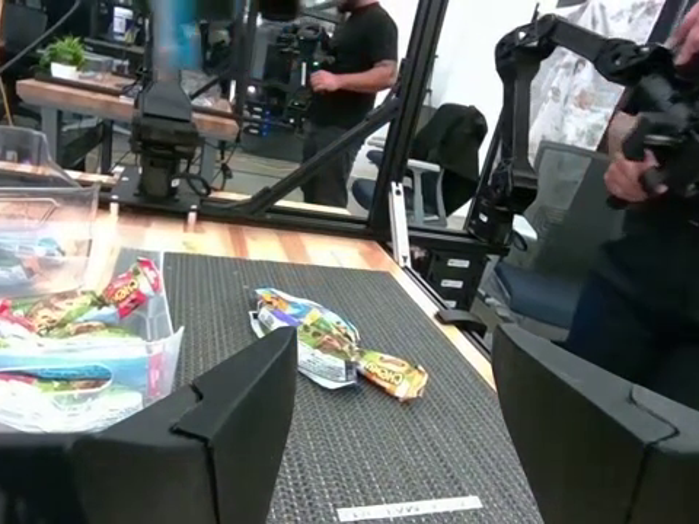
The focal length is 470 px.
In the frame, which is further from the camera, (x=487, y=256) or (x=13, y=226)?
(x=487, y=256)

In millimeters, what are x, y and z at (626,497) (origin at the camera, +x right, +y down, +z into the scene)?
(37, 31, 61)

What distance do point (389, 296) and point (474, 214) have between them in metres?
0.42

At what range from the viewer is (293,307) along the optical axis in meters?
0.47

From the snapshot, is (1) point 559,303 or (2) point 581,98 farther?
(2) point 581,98

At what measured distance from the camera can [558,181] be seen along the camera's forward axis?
2.27m

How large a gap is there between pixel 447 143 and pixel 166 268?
2.38m

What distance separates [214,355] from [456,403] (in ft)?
0.72

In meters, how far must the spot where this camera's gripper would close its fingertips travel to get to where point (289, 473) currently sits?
0.24

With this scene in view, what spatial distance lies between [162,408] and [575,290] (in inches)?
92.01

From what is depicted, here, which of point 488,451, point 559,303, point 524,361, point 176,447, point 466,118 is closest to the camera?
point 176,447

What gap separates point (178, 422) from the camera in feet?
0.21

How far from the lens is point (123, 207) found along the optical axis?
701 millimetres

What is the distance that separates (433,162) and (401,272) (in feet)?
7.04

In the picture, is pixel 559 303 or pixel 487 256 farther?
pixel 559 303

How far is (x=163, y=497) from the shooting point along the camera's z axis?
48mm

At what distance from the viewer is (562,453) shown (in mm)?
76

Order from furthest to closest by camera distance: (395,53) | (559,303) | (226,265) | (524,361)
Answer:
(395,53) → (559,303) → (226,265) → (524,361)

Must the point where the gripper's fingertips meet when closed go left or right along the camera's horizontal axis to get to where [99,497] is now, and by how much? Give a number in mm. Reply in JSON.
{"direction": "left", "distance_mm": 32}

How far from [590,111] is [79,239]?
264.1 centimetres

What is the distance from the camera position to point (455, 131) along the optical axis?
2672mm

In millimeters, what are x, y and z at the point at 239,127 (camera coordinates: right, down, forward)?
(-457, -561, 1973)

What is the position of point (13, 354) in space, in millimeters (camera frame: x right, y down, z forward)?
(-215, 59, 301)

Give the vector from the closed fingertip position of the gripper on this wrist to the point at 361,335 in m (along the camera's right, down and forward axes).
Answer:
(0.002, 0.059, 0.396)

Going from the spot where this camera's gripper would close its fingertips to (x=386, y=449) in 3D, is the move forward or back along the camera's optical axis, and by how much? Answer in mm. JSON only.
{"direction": "forward", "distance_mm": 243}

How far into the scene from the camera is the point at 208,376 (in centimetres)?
7.9

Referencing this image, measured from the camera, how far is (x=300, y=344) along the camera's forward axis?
0.43 metres
